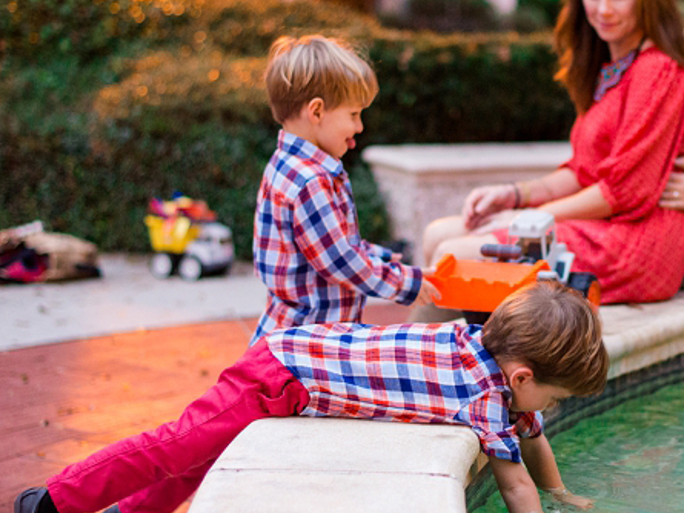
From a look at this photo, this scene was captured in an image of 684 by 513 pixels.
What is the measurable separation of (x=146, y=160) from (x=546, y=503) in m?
4.99

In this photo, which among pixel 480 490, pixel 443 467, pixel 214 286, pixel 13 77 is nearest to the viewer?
pixel 443 467

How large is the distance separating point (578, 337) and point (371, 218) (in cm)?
453

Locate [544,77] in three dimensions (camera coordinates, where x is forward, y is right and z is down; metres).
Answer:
(7.67, 1.40, -1.24)

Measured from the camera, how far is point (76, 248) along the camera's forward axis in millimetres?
6592

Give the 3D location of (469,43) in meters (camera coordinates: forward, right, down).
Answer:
(7.60, 0.87, -1.46)

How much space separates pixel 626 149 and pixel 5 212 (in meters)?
5.18

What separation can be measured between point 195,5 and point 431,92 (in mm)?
2306

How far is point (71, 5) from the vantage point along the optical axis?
852 cm

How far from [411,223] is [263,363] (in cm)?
408

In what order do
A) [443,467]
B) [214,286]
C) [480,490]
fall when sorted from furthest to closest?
1. [214,286]
2. [480,490]
3. [443,467]

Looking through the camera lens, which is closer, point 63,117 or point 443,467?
point 443,467

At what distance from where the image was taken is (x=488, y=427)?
2.56 metres

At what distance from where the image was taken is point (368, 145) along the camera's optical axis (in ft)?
24.8

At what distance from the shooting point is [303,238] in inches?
119

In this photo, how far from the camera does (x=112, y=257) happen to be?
7.44m

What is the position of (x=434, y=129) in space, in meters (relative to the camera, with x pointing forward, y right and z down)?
(7.67, 0.63, -0.87)

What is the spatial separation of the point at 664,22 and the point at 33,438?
8.30 ft

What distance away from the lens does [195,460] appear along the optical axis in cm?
267

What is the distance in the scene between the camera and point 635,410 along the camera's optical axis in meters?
3.60

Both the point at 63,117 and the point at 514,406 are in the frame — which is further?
the point at 63,117

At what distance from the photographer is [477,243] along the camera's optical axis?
3.60 metres

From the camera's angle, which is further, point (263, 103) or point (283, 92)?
point (263, 103)
